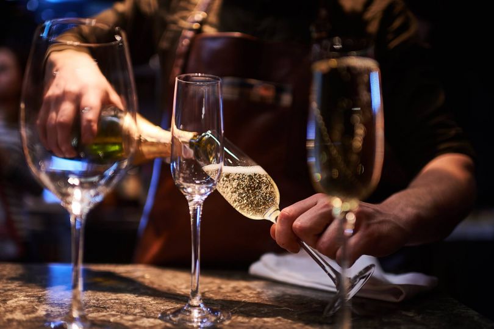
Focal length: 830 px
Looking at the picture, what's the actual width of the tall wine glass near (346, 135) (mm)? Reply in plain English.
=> The tall wine glass near (346, 135) measures 55 millimeters across.
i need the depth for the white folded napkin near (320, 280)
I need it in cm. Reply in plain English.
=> The white folded napkin near (320, 280) is at a depth of 83.4 centimeters.
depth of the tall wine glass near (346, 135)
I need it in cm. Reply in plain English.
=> The depth of the tall wine glass near (346, 135) is 61.6 centimeters.
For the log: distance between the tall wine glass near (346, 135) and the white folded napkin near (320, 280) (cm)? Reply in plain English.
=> In the real scene, the tall wine glass near (346, 135) and the white folded napkin near (320, 280) are separated by 25.8 centimeters, point to point.
